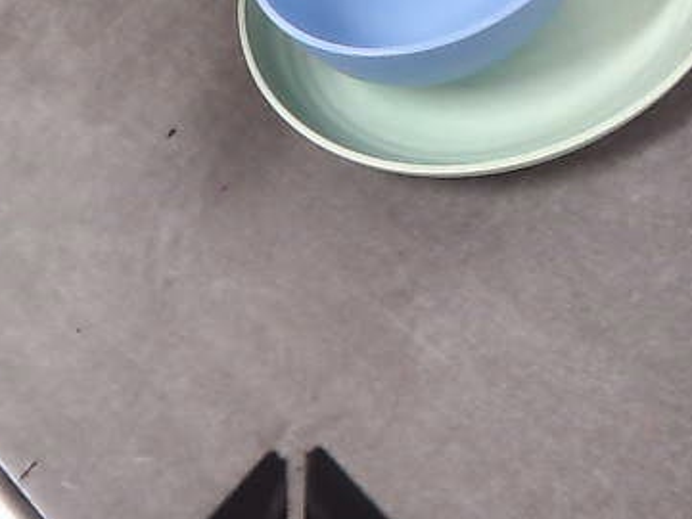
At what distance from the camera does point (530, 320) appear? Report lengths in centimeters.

about 30.8 centimeters

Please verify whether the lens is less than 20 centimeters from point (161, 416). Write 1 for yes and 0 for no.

0

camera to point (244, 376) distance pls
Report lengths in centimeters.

about 33.0 centimeters

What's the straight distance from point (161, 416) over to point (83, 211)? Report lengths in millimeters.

about 108 millimeters

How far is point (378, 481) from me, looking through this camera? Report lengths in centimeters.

about 30.0 centimeters

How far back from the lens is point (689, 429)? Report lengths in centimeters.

about 28.1 centimeters

